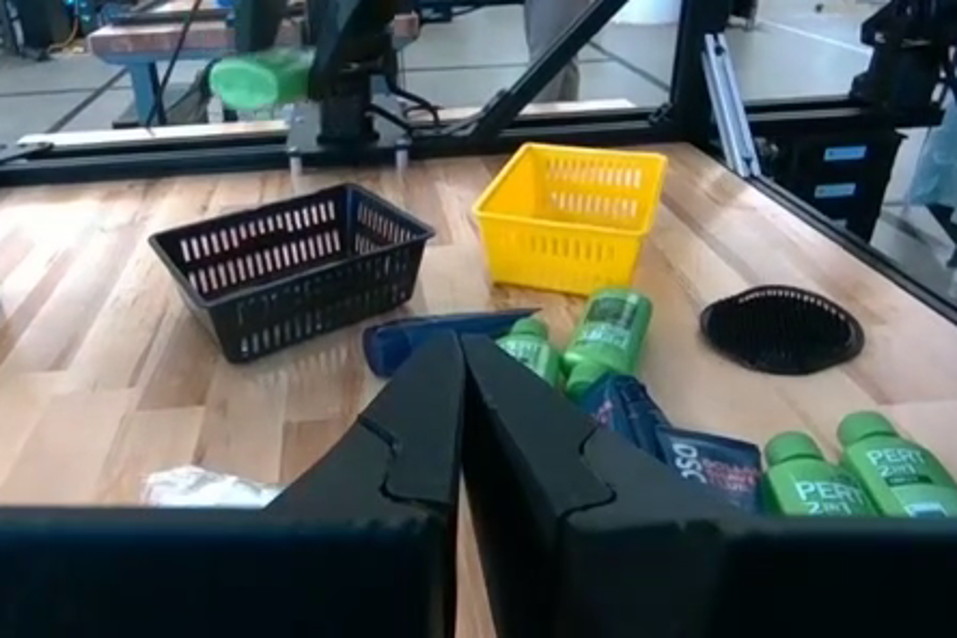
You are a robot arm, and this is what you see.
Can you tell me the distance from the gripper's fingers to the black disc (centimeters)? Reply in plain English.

Distance is 37.6 cm.

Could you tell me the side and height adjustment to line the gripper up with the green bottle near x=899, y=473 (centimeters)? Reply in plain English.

It needs 19.4 cm right and 12.4 cm down.

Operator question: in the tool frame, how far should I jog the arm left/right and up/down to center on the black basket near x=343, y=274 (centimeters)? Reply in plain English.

Move the gripper 4.5 cm left and 10.0 cm down.

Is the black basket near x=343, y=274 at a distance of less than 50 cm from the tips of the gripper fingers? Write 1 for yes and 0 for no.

1

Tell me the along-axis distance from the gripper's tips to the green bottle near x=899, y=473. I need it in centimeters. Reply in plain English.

Looks like 13.9 cm.

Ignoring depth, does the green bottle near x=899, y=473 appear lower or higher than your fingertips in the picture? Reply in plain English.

The green bottle near x=899, y=473 is lower in the picture.

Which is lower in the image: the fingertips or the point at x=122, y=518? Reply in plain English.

The point at x=122, y=518 is lower in the image.

